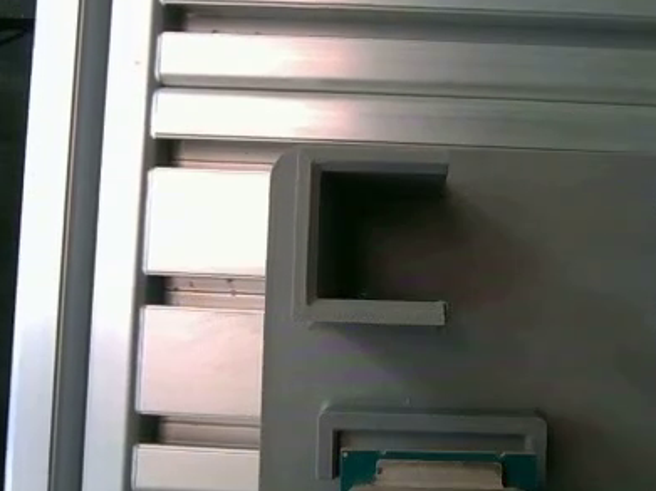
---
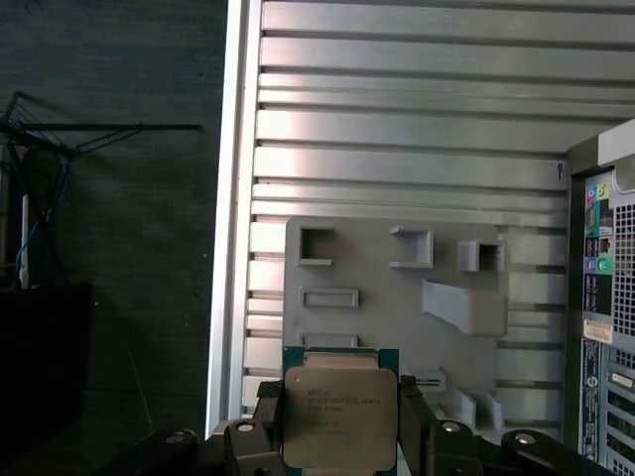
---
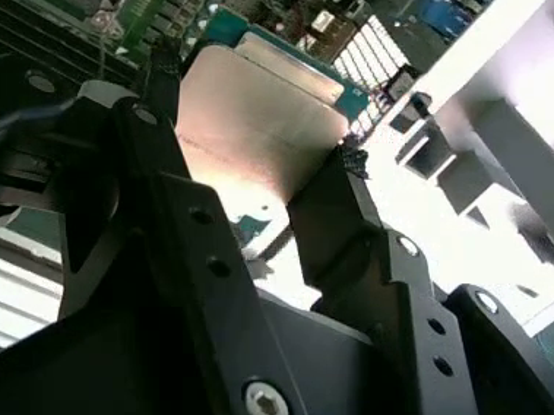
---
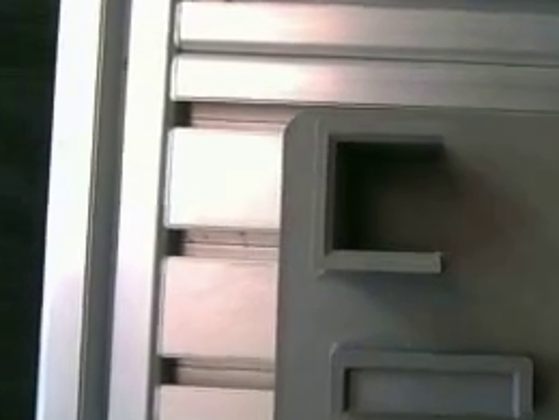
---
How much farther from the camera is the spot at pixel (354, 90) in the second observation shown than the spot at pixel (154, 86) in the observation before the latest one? 29.3 cm
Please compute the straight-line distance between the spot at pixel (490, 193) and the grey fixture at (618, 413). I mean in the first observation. approx. 6.9 cm
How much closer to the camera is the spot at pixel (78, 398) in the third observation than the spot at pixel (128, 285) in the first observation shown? 13.7 cm
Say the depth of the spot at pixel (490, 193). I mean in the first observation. approx. 18.1 cm
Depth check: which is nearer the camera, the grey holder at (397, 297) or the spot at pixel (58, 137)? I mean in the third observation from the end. the grey holder at (397, 297)
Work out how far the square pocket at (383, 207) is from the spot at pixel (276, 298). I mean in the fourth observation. approx. 4.4 cm
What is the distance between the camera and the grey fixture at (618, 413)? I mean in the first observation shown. approx. 17.1 cm
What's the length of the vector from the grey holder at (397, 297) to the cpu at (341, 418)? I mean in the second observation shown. approx. 26.3 cm
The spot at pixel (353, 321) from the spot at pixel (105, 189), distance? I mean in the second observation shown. approx. 118.7 cm
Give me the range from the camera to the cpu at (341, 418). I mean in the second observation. approx. 14.8 cm
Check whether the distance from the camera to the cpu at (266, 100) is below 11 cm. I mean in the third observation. nope
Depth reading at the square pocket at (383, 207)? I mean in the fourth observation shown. approx. 25.5 cm
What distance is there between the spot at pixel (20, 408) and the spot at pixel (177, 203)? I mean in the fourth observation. approx. 98.7 cm
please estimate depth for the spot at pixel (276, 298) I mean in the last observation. approx. 26.5 cm
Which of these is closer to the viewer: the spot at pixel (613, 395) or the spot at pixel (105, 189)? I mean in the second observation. the spot at pixel (613, 395)
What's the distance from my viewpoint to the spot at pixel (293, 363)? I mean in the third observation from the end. approx. 16.3 cm
